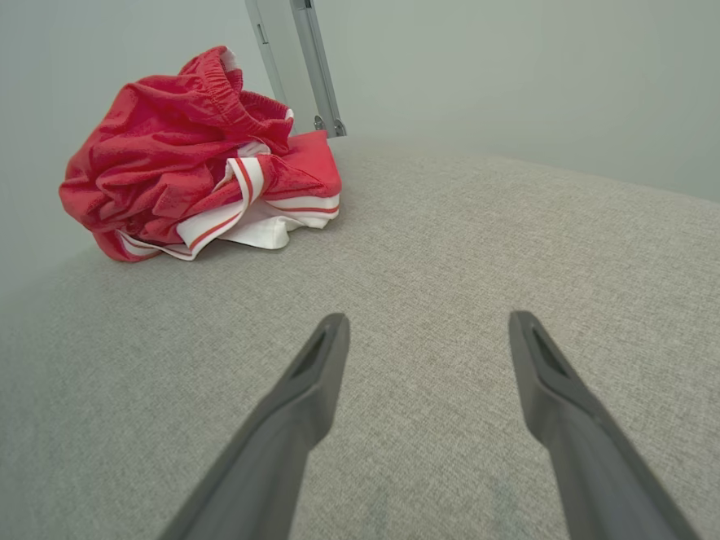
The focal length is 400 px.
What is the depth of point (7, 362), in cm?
28.2
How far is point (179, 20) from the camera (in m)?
0.680
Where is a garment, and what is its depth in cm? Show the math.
Location: (190, 173)
Edges: (76, 219), (290, 129)
Size in pixels = √((290 - 76)² + (219 - 129)²) = 232 px
Real size ≈ 18.3 cm
Depth = focal length · real size / size in pixels = 400 · 18.3 / 232 = 31.6 cm
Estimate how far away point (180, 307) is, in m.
0.281
